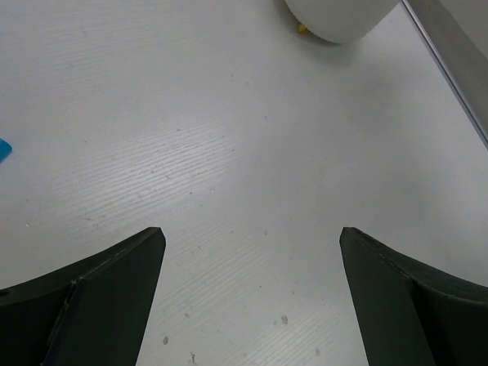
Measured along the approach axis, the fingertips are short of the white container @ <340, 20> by 32.0 centimetres.
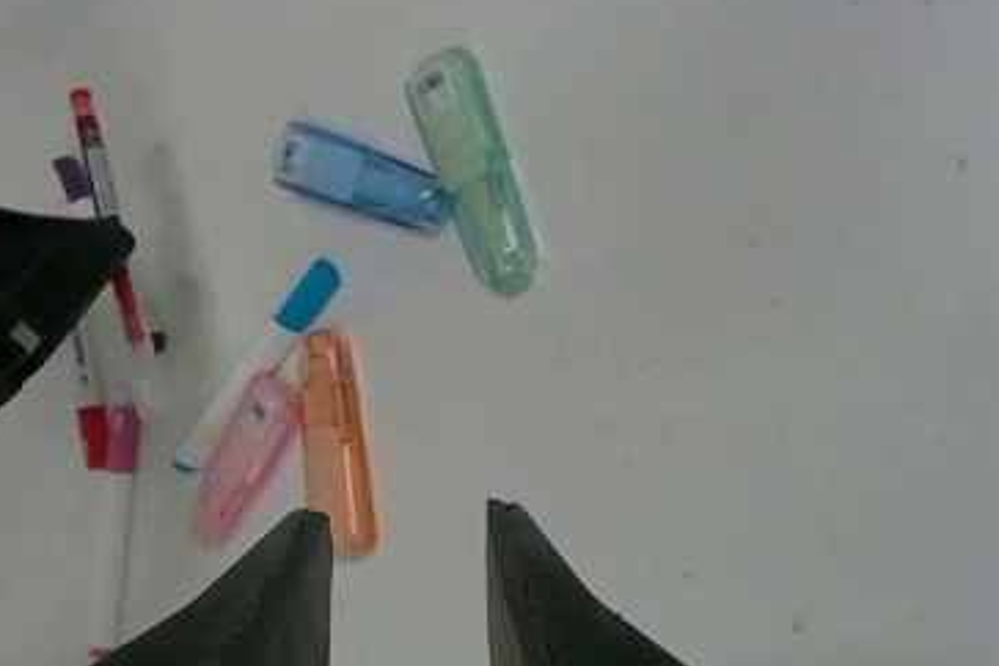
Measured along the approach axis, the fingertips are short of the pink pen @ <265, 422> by 18.3 centimetres.
